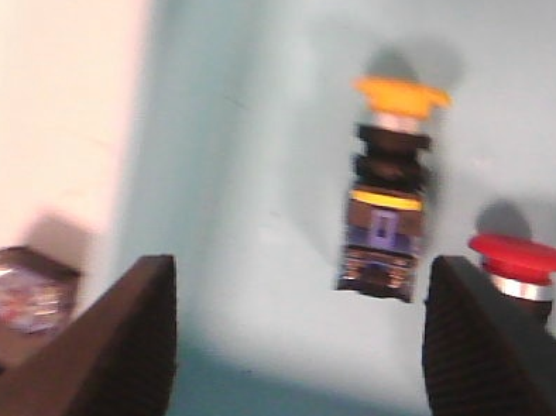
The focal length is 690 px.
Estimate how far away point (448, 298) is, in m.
0.102
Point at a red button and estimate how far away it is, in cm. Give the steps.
Location: (531, 261)
Opposite edges: (516, 278), (525, 240)
Apparent size = √((525 − 516)² + (278 − 240)²) = 39 px
Actual size ≈ 1.4 cm
Depth = focal length × actual size ÷ apparent size = 690 × 1.4 ÷ 39 = 24.8 cm
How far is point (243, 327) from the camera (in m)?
0.287
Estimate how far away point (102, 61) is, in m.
0.294
